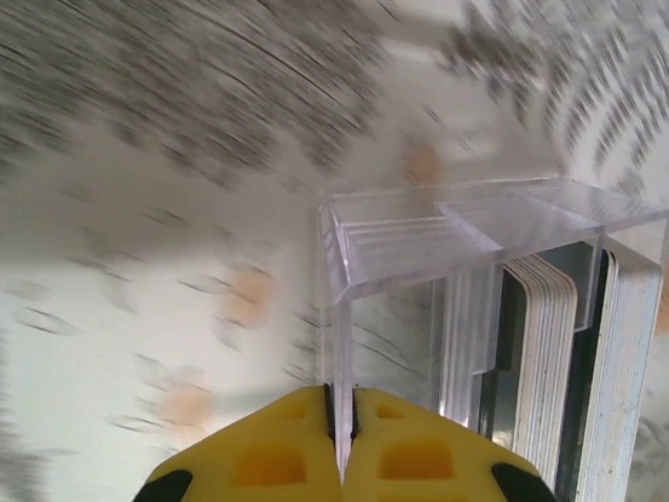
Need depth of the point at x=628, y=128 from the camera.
Around 7 inches.
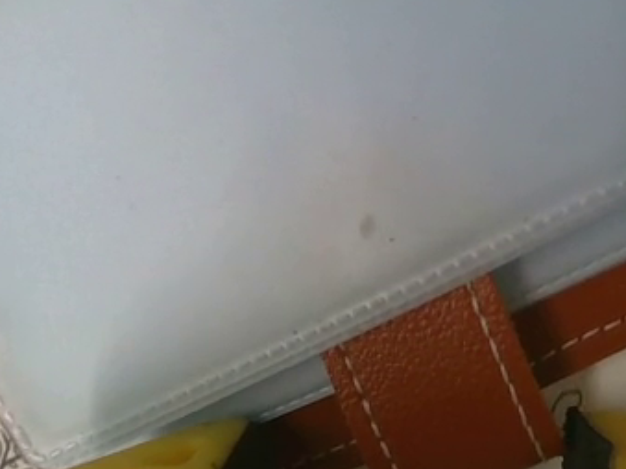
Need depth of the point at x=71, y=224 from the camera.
Around 4 inches.
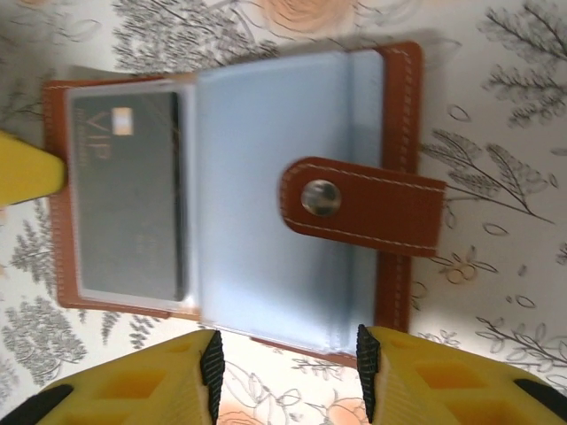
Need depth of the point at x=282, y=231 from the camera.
Around 5 inches.
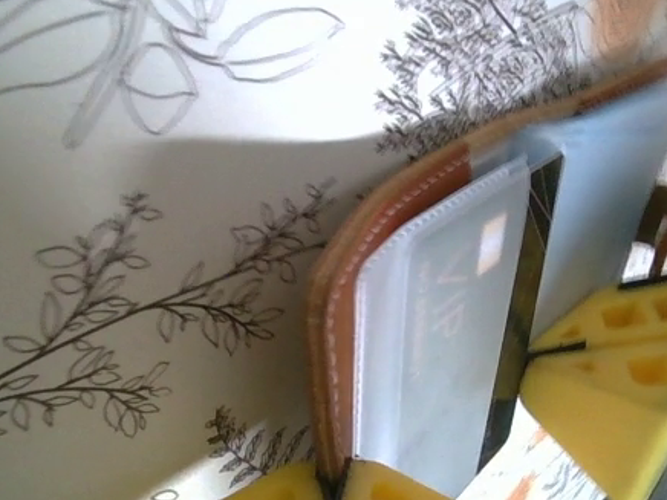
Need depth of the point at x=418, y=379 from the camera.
Around 4 inches.
